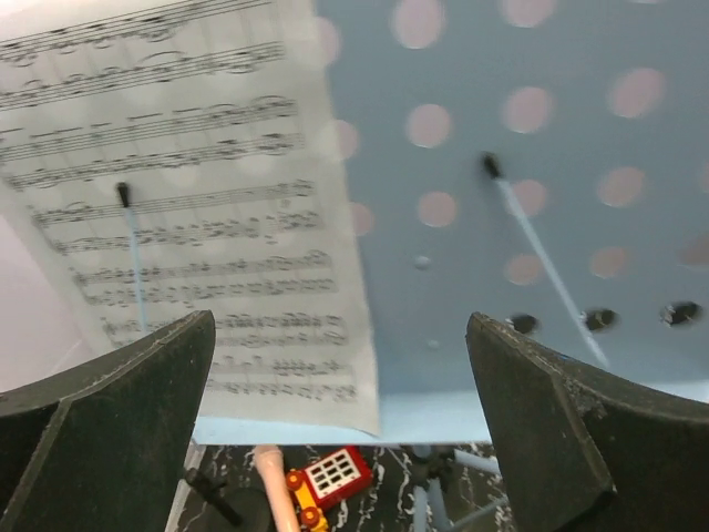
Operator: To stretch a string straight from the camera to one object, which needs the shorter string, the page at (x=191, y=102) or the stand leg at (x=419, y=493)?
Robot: The page.
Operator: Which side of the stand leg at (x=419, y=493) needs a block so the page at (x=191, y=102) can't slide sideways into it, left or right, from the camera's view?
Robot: Left.
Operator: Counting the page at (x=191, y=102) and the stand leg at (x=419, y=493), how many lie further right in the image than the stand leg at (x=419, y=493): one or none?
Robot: None.
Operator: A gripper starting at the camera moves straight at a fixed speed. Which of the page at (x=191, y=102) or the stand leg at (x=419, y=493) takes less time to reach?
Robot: The page.
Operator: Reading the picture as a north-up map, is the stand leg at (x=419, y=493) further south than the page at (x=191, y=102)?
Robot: Yes.
